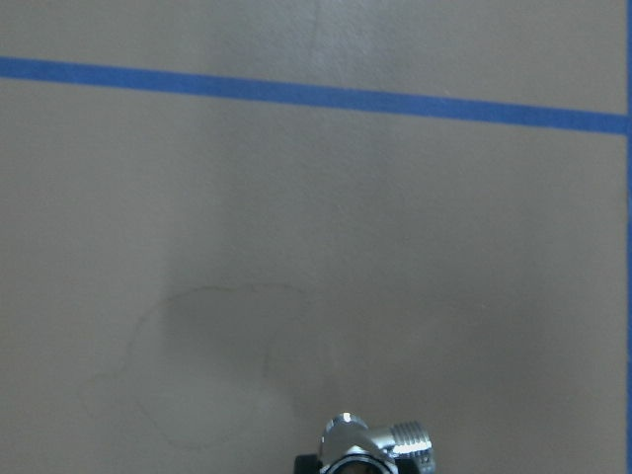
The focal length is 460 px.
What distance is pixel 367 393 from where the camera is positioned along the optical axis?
0.669 ft

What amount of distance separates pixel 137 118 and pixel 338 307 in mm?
127

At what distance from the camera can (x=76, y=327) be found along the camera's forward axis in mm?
202

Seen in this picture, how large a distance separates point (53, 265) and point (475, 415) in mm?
201

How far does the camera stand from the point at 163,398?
0.20 m

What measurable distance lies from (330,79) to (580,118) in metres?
0.12

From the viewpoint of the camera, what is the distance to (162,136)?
0.689 ft

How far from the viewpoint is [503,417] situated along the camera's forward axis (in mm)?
206

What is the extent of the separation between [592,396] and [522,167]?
11.0 cm

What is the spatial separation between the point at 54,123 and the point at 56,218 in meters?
0.04

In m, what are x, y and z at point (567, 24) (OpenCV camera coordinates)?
(0.123, -0.103, 0.222)

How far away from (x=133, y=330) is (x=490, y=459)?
0.556 ft

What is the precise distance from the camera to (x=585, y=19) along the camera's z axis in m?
0.22

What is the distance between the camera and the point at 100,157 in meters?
0.21

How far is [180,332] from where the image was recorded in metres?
0.20

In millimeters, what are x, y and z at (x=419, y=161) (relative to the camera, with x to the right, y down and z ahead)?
(48, -35, 214)

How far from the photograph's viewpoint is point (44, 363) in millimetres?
200

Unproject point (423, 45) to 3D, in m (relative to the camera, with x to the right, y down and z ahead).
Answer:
(0.051, -0.091, 0.218)
